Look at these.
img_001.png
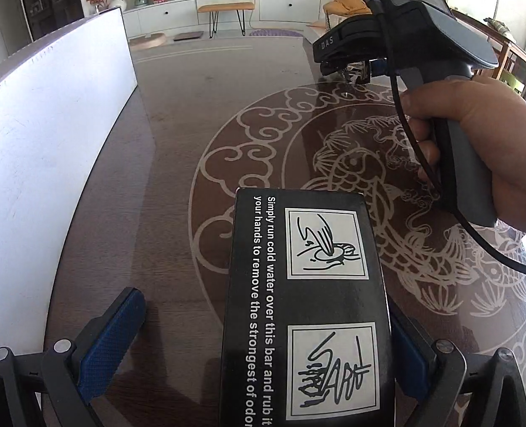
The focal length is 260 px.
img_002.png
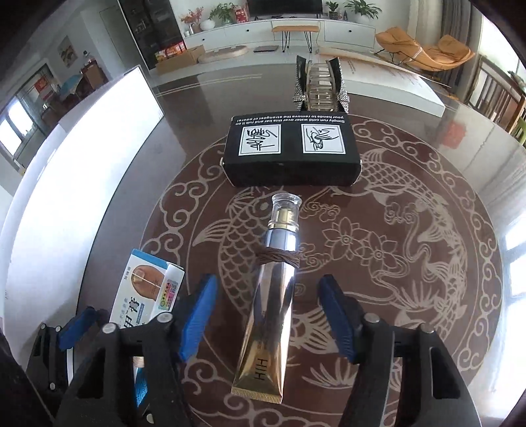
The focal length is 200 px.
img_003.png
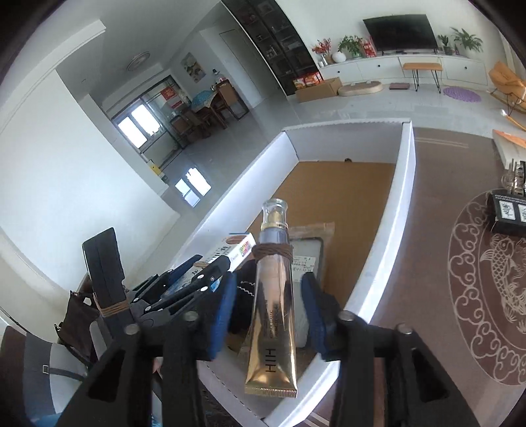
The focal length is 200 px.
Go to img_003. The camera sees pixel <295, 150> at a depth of 48.9 cm.
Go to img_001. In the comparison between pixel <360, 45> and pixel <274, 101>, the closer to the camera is pixel <360, 45>.
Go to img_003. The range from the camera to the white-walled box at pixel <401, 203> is 18.4 cm.
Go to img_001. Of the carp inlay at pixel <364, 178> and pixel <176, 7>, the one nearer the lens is the carp inlay at pixel <364, 178>.
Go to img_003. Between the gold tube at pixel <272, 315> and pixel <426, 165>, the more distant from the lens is pixel <426, 165>.
